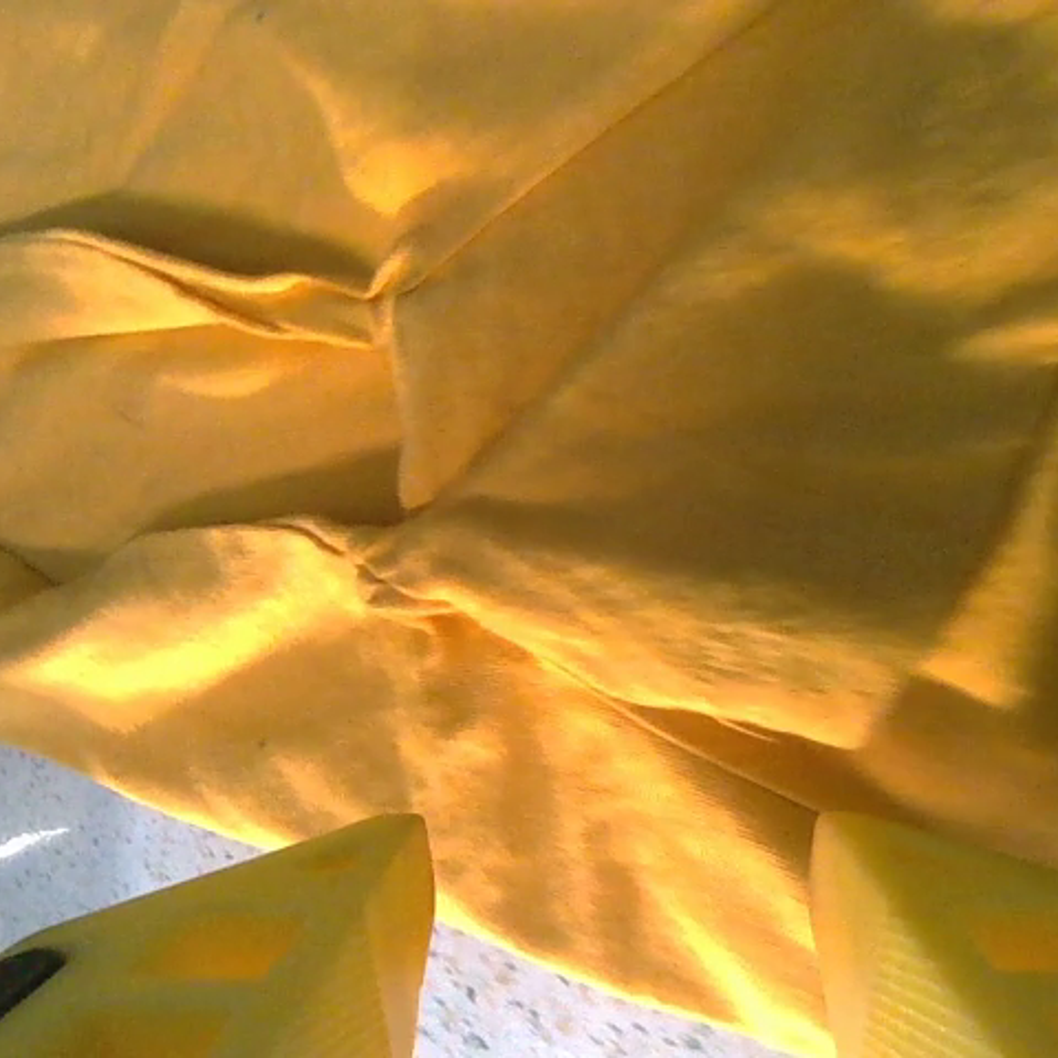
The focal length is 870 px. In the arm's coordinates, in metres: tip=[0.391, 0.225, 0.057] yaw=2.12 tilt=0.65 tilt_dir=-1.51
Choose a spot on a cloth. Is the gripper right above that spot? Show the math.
Cloth: at (616, 439)
Spot straight below the gripper: (749, 753)
Error right in the picture ≈ -0.019 m
Error up in the picture ≈ 0.043 m
Picture right, in the arm's axes = (cos(yaw), sin(yaw)) = (cos(2.12), sin(2.12)) = (-0.522, 0.853)
Picture up, in the arm's axes = (-sin(yaw), cos(yaw)) = (-0.853, -0.522)
Move = error right × picture right + error up × picture up = -0.019 × (-0.522, 0.853) + 0.043 × (-0.853, -0.522) = (-0.027, -0.039) m
Target = tip + move = (0.391, 0.225) + (-0.027, -0.039) = (0.364, 0.186) m
Length of the move = √((-0.027)² + (-0.039)²) = 0.047 m
Lined up (within 0.02 m)? 0.047 ≥ 0.02, so no
